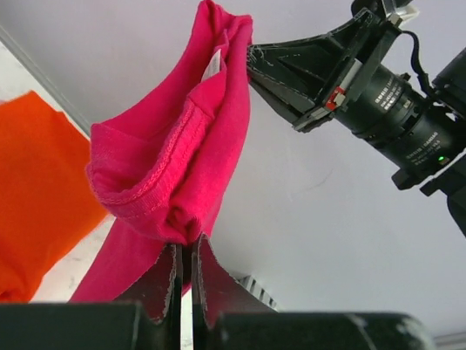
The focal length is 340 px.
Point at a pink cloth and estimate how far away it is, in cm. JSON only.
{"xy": [165, 156], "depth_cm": 13.2}
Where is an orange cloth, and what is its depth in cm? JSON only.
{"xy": [2, 202], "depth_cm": 38.2}
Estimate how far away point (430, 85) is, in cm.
28.6
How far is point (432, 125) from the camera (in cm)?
28.1
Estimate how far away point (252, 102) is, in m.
0.528
